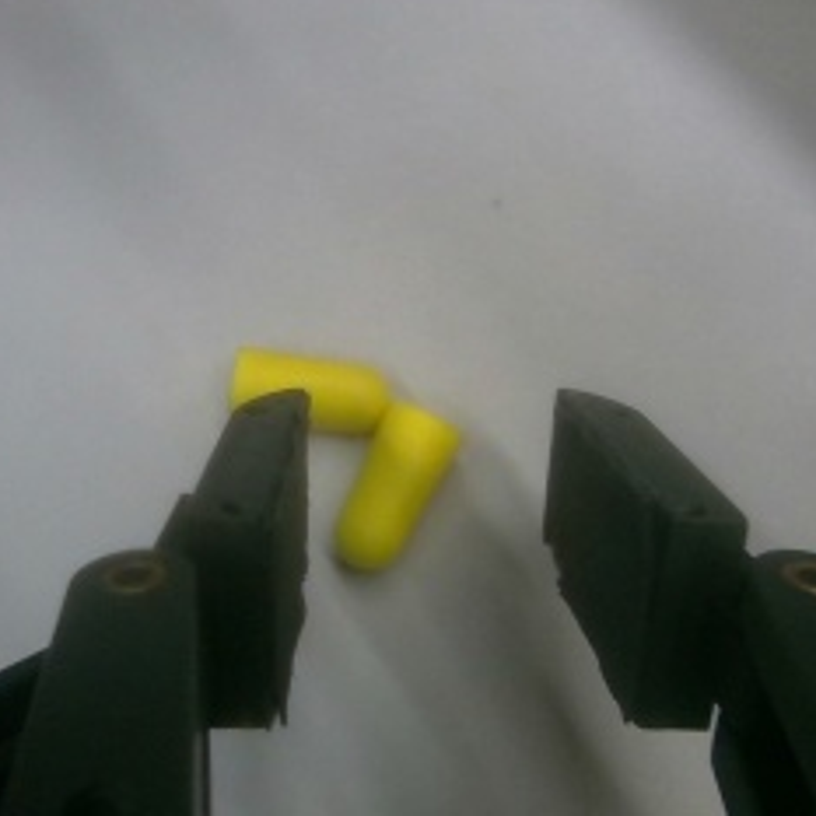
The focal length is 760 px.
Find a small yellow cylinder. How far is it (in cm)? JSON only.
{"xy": [415, 446], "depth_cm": 11.6}
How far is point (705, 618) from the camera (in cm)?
7.0
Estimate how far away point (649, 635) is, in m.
0.07
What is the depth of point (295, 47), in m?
0.15
